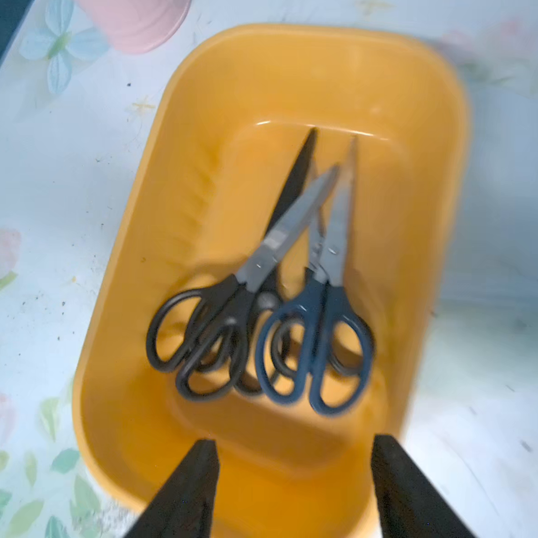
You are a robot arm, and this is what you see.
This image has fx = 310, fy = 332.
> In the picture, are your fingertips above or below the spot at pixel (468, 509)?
The fingertips appear above the spot at pixel (468, 509) in the picture.
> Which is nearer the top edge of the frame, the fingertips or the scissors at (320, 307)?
The scissors at (320, 307) is nearer the top of the frame than the fingertips.
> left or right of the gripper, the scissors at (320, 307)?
Looks like right.
